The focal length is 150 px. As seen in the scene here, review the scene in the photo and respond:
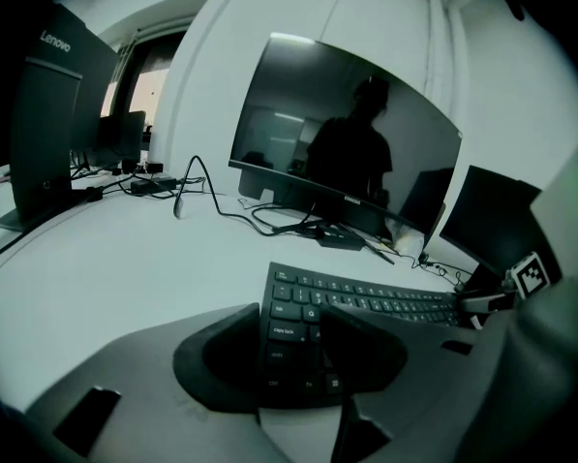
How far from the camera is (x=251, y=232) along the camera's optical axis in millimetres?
276

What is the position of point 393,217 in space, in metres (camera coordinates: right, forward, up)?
(0.289, 0.354, 0.040)

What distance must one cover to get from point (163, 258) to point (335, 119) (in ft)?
1.319

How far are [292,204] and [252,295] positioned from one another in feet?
1.114

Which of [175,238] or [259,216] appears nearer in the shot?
[175,238]

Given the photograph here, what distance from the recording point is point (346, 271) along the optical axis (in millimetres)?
252

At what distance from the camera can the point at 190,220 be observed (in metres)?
0.247

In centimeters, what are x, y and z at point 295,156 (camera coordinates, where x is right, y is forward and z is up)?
(1.5, 30.5, 16.8)

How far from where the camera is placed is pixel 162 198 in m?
0.285

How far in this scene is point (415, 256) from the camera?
0.394 metres

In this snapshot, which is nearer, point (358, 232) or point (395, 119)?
point (395, 119)

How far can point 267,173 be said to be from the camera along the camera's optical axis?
1.050 feet

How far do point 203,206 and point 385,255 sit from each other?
51.8 centimetres

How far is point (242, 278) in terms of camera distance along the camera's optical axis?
0.167m

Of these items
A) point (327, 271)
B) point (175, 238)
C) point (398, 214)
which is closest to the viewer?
point (175, 238)

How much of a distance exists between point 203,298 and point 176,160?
0.614 metres

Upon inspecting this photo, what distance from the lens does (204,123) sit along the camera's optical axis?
1.403 ft

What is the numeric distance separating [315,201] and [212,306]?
1.276 feet

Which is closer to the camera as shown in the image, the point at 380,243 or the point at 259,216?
the point at 259,216

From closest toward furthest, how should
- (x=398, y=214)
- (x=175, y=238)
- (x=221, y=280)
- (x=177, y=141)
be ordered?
(x=221, y=280)
(x=175, y=238)
(x=398, y=214)
(x=177, y=141)

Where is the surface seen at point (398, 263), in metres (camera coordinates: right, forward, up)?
(0.318, 0.362, -0.093)

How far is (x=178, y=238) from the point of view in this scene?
0.619 feet

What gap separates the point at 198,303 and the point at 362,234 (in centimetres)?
49.9
